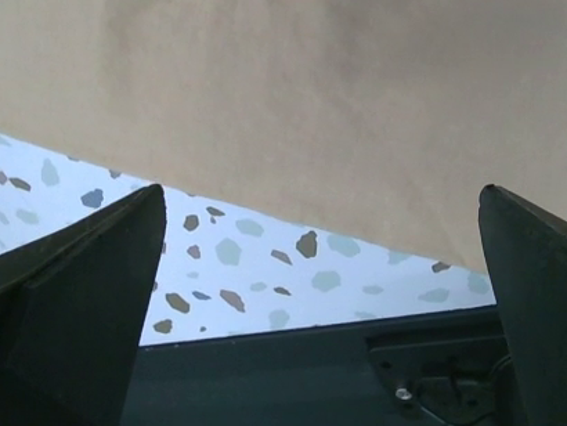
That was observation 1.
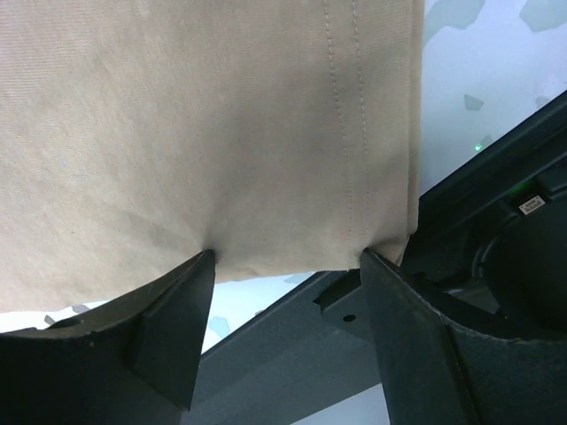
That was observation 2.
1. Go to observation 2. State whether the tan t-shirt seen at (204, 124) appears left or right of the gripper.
I'd say left.
